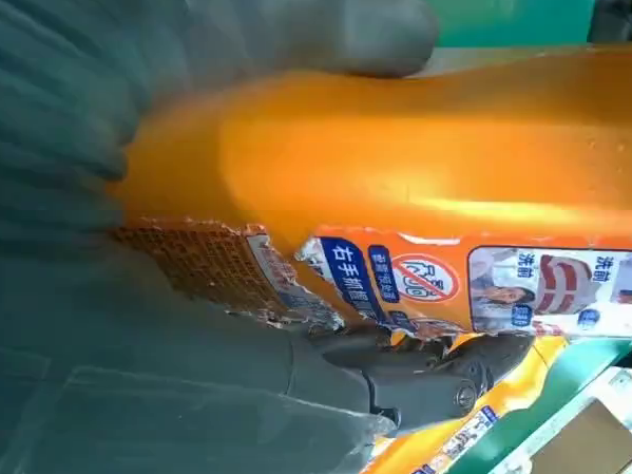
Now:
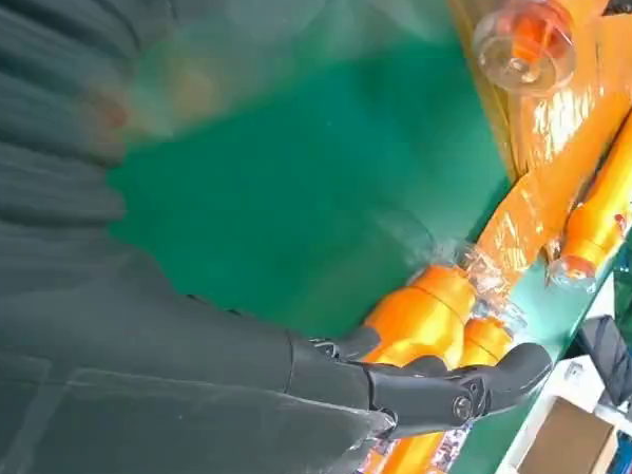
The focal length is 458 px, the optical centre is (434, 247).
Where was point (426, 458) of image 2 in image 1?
[437, 445]
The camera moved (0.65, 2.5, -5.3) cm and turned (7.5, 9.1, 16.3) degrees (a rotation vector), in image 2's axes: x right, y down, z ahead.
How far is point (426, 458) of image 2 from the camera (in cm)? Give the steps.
In image 1: (437, 445)
Lens distortion: small
With the camera's turn undone = (437, 445) rotated by (-7.5, -9.1, -16.3) degrees = (431, 522)
Shift in y = 522 - 458 = 64 px
Pixels from centre = 522 - 247 = 275 px
Depth = (focal length · move down - pixels from centre · move ahead) / shift = (458 · 2.5 - 275 · (-5.3)) / 64 = (1145 - (-1457.5)) / 64 = 2602.5 / 64 = 40.7 cm
